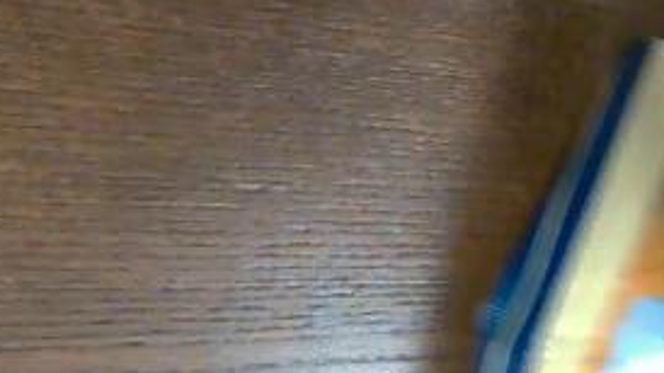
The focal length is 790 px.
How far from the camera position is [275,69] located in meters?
0.13

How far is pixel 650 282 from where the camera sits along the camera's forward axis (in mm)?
146

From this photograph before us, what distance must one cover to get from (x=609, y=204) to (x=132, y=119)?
0.08 metres

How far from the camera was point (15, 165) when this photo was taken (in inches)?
4.83

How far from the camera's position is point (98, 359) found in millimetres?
137

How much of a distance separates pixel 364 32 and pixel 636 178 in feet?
0.18

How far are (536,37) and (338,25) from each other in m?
0.04

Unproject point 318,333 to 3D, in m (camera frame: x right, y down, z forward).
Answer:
(-0.003, 0.028, 0.149)

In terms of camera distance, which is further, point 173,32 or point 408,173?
point 408,173

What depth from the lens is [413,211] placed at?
0.483 feet

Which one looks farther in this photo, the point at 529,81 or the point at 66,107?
the point at 529,81

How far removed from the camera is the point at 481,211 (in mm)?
152

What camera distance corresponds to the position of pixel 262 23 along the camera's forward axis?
0.13 meters

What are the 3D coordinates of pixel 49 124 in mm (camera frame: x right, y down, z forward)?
(-45, -10, 123)

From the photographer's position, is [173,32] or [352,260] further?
[352,260]

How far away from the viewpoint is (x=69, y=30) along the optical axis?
4.69 inches

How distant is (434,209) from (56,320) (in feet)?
0.23

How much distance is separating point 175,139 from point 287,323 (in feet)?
0.14

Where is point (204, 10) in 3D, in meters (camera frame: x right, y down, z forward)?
(-0.020, -0.028, 0.125)

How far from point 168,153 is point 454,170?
2.07 inches

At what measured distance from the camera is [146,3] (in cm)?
12.2
